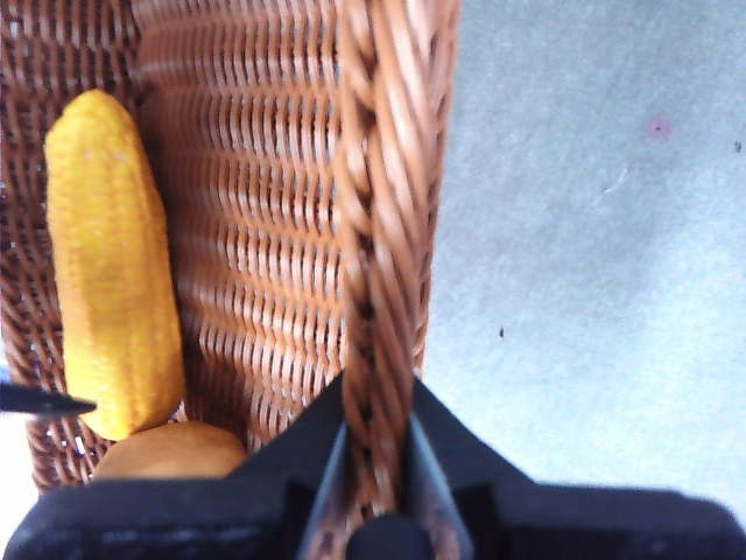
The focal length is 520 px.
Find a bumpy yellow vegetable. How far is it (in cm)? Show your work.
Position in the image: (105, 209)
Edges: (92, 91), (131, 433)
Apparent span = sqrt((131 - 92)^2 + (433 - 91)^2) = 344 px
Actual span: about 13.1 cm
Distance = focal length * actual span / apparent span = 520 * 13.1 / 344 = 19.8 cm
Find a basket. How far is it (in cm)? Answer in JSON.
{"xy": [291, 116], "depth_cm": 17.4}
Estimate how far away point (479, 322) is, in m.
0.312
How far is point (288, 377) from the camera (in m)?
0.193
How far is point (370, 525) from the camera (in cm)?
7.5
